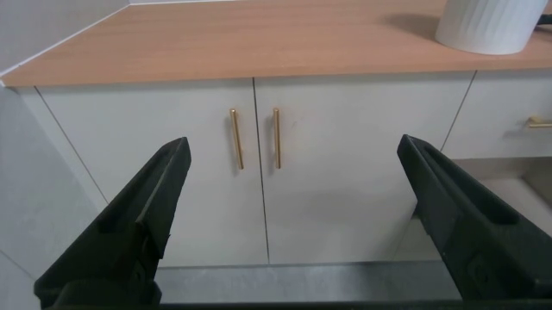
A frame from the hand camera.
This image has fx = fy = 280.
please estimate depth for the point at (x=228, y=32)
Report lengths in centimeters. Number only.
65.4
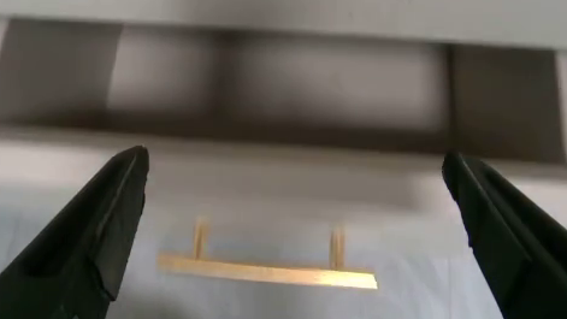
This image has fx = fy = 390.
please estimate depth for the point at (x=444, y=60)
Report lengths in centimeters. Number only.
37.0
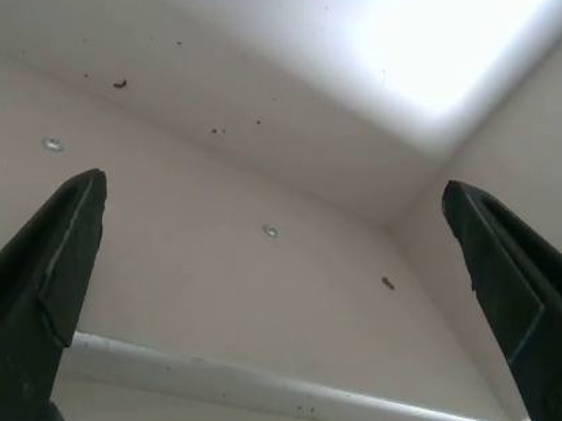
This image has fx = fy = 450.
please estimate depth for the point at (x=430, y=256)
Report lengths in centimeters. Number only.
25.4
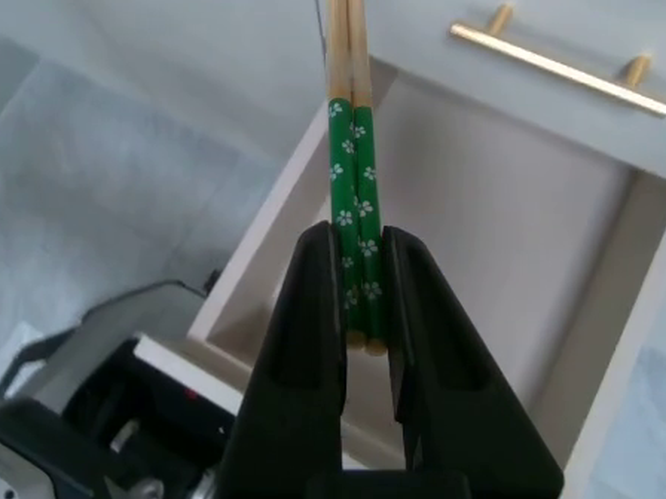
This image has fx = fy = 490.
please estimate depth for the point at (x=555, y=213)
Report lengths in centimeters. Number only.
57.7
